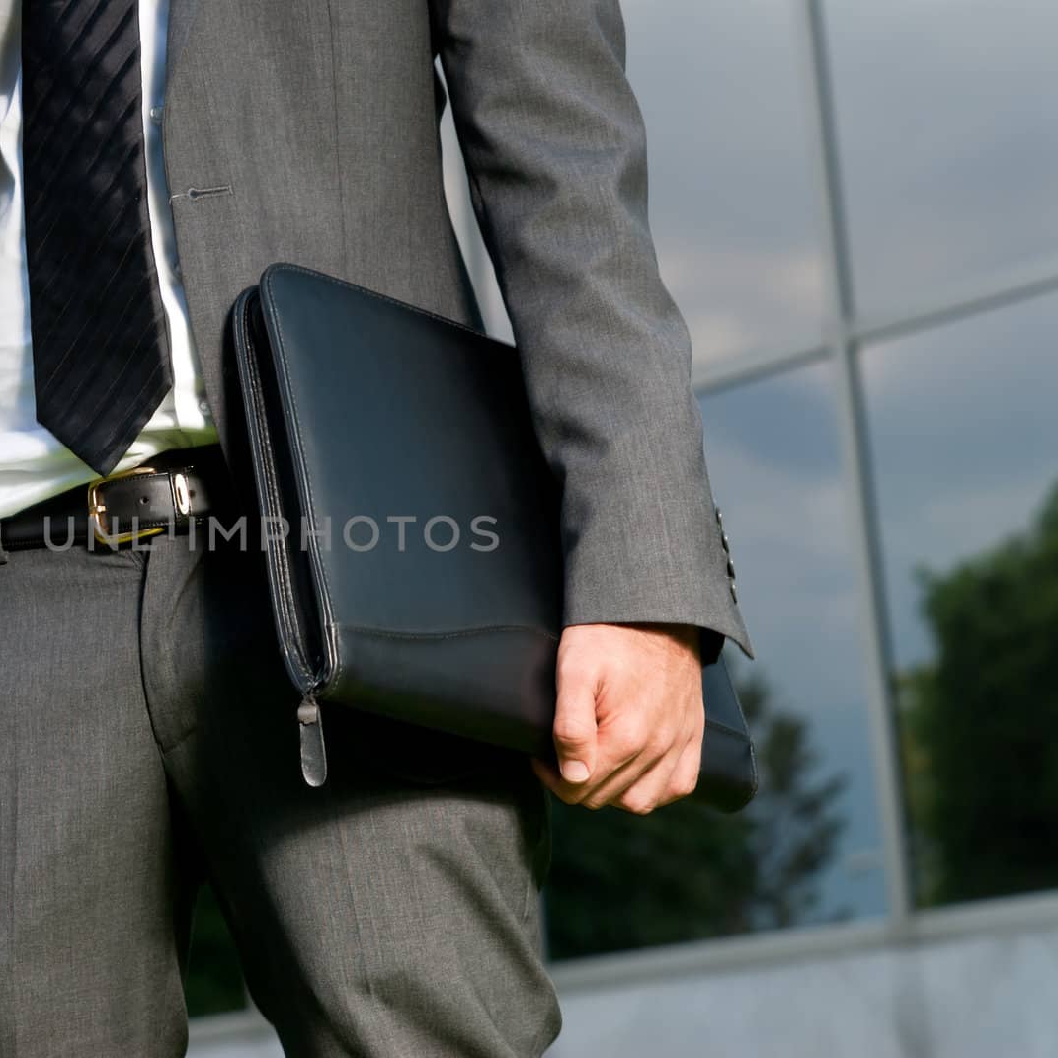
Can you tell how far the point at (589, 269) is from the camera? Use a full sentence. The point at (589, 269) has a depth from the camera of 4.8 feet.
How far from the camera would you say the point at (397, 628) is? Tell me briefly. The depth of the point at (397, 628) is 4.4 feet.
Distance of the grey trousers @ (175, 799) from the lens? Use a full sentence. Measured from the camera, the grey trousers @ (175, 799) are 4.9 feet away.
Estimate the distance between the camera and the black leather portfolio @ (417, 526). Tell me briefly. The black leather portfolio @ (417, 526) sits 4.6 feet from the camera.
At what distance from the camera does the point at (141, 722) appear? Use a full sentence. The range from the camera to the point at (141, 722) is 4.8 feet.
